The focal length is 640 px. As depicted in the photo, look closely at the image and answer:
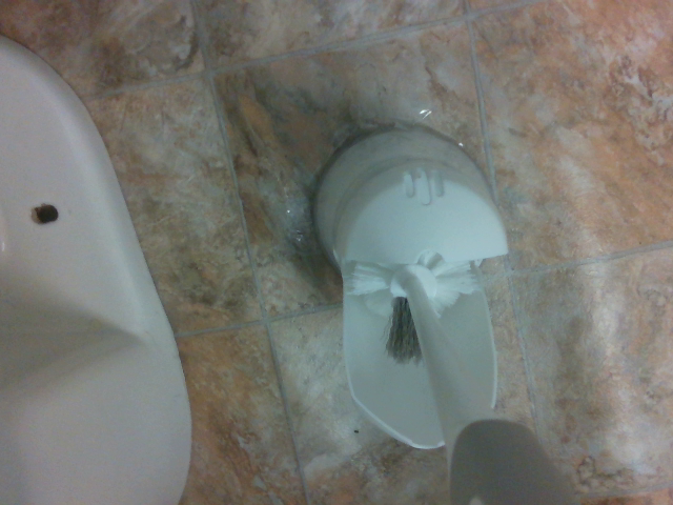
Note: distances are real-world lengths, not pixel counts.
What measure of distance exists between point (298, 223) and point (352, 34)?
0.139m

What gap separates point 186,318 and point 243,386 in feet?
0.228

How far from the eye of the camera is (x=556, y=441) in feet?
1.652

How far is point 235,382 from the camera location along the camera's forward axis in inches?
19.70

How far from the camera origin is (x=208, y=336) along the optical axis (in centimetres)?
49.4

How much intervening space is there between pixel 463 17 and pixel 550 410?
0.299 m

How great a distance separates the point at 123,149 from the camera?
46.5 centimetres

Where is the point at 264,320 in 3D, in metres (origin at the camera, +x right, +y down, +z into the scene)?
(-0.054, 0.052, 0.488)

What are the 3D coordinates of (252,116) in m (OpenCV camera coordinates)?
(-0.059, -0.097, 0.456)

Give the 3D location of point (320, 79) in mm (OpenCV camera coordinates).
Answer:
(-11, -122, 450)

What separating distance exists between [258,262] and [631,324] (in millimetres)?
282

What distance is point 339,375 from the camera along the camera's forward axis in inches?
19.66

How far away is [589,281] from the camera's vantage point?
0.471 metres

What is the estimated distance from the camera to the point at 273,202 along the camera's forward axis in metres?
0.470

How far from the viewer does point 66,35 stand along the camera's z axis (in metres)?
0.451

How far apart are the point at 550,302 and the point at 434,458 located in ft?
0.514

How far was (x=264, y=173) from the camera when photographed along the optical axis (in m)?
0.465

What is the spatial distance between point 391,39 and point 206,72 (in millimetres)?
131
